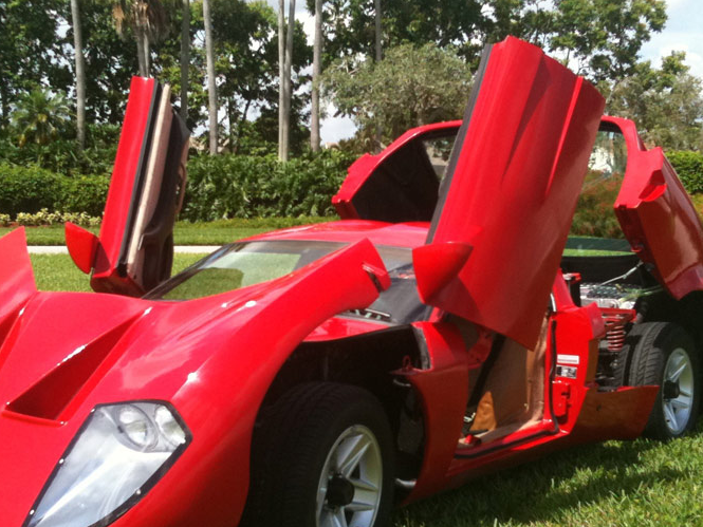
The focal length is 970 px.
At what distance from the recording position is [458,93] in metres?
36.6

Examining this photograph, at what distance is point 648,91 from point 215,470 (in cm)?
4709

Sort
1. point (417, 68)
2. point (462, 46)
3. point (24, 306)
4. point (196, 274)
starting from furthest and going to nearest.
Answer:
point (462, 46) → point (417, 68) → point (196, 274) → point (24, 306)

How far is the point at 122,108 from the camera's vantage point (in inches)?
1898

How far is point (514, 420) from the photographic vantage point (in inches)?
179

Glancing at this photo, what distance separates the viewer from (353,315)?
4.15 meters

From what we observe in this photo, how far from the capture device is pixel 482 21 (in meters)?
48.7

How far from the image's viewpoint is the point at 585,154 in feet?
14.2

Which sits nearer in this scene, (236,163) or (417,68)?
(236,163)

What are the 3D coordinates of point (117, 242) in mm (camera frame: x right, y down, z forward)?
(-1114, -100, 4600)

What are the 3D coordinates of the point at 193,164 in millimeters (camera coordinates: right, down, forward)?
(-4760, -2996, 29287)

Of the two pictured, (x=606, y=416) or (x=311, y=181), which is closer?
(x=606, y=416)

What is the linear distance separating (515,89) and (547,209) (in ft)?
1.72

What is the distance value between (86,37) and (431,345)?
45083 millimetres

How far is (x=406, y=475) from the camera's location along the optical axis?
145 inches

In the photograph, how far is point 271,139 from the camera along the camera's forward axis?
50.1m

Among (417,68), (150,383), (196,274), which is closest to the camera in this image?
(150,383)

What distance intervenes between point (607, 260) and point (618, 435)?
1423 mm

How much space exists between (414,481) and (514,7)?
47105 millimetres

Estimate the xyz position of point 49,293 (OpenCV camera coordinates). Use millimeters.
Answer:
(-1154, 113, 3672)

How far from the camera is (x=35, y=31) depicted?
144 ft

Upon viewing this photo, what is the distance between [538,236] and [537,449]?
99 cm

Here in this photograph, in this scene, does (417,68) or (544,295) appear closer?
(544,295)
